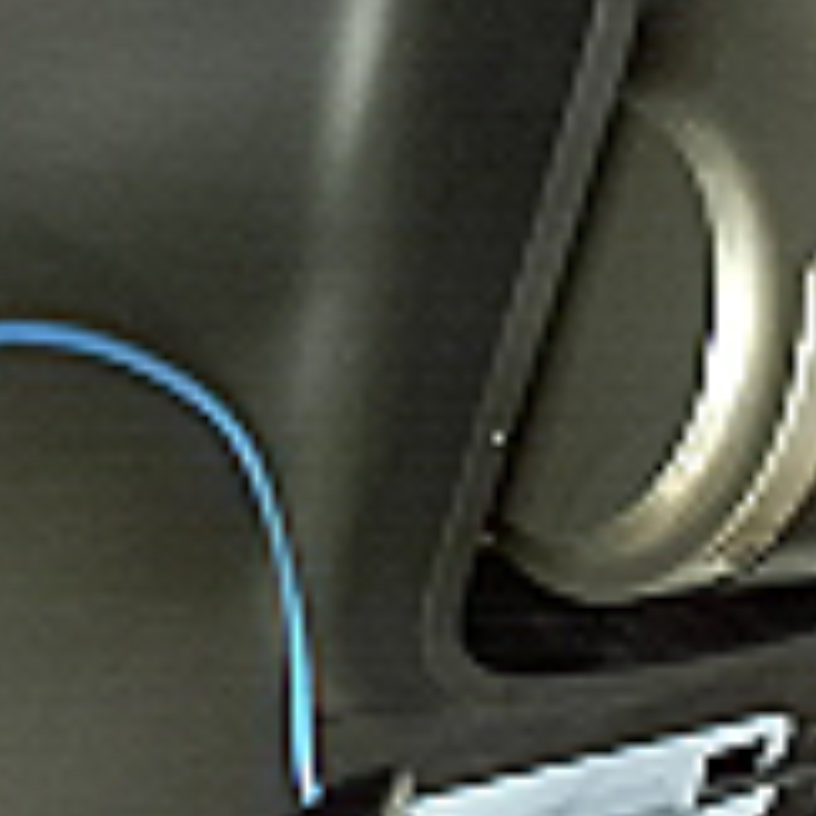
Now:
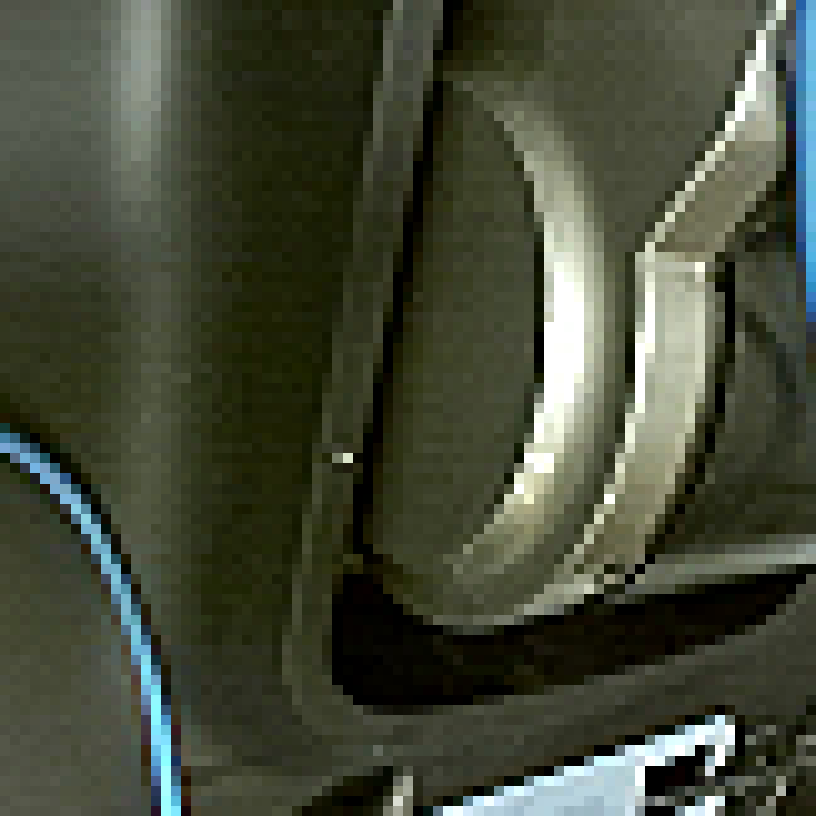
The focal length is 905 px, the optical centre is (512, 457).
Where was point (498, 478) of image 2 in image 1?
[649, 465]
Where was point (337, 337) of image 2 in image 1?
[505, 326]
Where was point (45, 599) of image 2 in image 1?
[218, 544]
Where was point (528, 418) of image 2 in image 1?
[687, 411]
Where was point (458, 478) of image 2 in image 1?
[600, 464]
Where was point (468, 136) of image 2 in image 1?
[639, 151]
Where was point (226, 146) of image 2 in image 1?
[416, 146]
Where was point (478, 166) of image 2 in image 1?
[654, 181]
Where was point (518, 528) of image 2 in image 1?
[659, 511]
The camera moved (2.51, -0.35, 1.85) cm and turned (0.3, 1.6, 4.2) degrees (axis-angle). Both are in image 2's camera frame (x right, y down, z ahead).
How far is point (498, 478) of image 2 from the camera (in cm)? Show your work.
Same point in image 1: (649, 465)
Lens distortion: small
Corrected for the turn = (649, 465) rotated by (-0.3, -1.6, -4.2) degrees = (624, 461)
Shift in x = 624 − 498 = 126 px
Pixels from centre = 624 − 512 = 112 px
Depth = (focal length × move right − pixels from centre × move ahead) ÷ shift = (905 × 2.51 − 112 × 1.85) ÷ 126 = (2271.55 − 207.2) ÷ 126 = 2064.35 ÷ 126 = 16.4 cm
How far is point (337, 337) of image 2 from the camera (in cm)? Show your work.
Same point in image 1: (505, 326)
Lens distortion: small
Corrected for the turn = (505, 326) rotated by (-0.3, -1.6, -4.2) degrees = (470, 333)
Shift in x = 470 − 337 = 133 px
Pixels from centre = 470 − 512 = -42 px
Depth = (focal length × move right − pixels from centre × move ahead) ÷ shift = (905 × 2.51 − (-42) × 1.85) ÷ 133 = (2271.55 − (-77.7)) ÷ 133 = 2349.25 ÷ 133 = 17.7 cm
